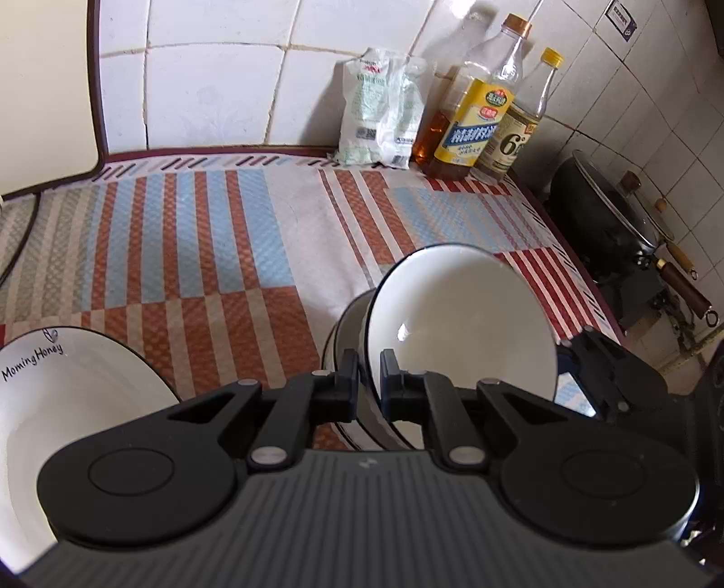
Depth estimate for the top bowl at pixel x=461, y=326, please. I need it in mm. 195
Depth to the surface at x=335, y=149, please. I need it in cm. 41.5
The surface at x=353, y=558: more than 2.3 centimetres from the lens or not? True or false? True
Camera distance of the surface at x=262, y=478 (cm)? 5.3
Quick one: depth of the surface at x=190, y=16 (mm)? 213
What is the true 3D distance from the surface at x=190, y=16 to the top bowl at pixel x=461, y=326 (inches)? 14.0
